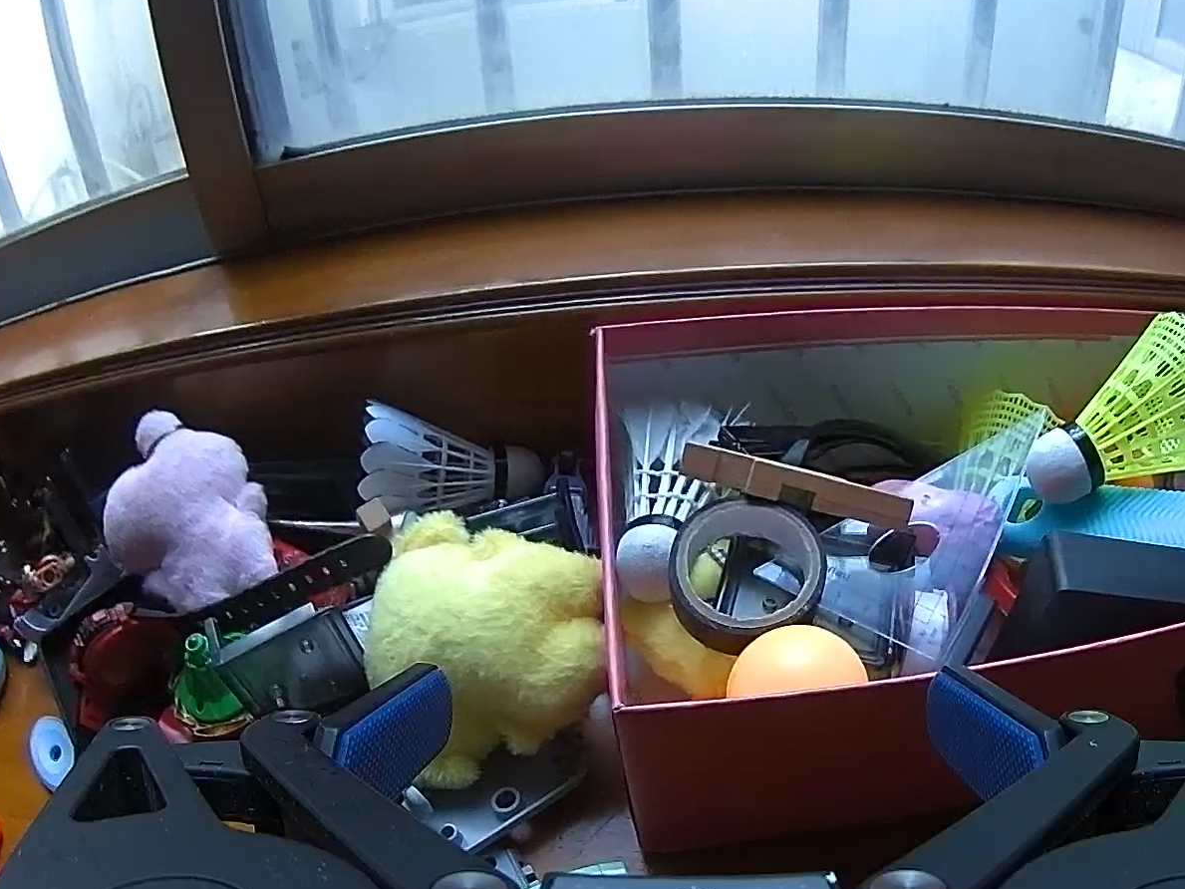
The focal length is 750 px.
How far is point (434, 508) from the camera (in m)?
0.30
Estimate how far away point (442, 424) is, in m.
0.33
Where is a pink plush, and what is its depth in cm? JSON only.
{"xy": [183, 509], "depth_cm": 25.6}
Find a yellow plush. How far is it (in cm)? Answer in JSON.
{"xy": [487, 619], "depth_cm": 21.7}
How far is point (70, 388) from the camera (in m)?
0.28
